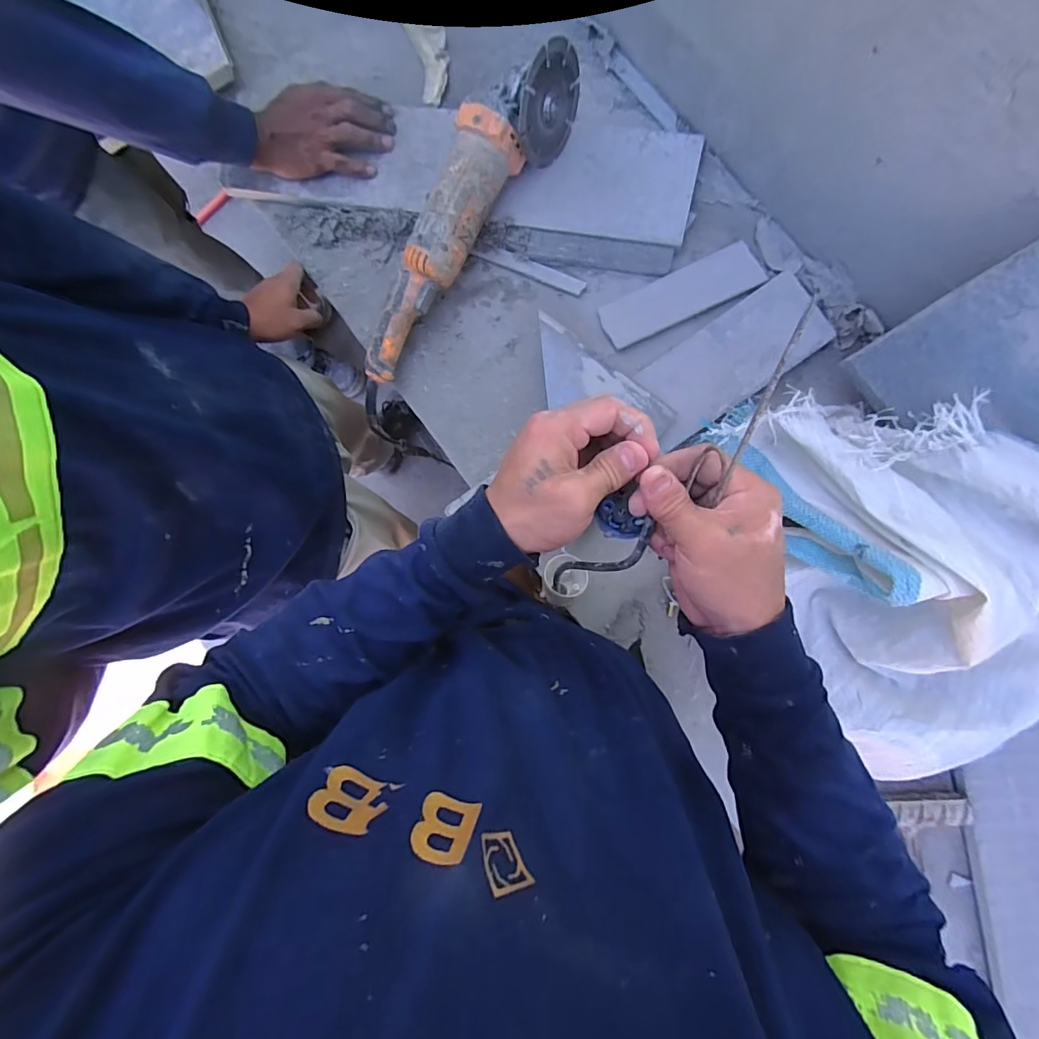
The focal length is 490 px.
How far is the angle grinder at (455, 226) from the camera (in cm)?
55.4
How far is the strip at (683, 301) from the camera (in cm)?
56.4
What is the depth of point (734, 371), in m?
0.544
